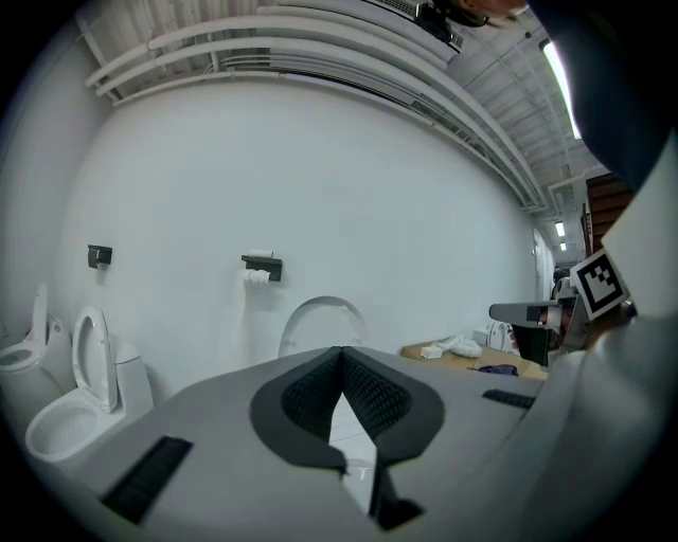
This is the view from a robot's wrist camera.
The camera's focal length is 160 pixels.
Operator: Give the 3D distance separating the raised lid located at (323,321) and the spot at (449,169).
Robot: 1633 mm
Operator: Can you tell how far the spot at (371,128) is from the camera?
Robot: 921 mm
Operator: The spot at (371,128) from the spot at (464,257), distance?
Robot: 1227 mm
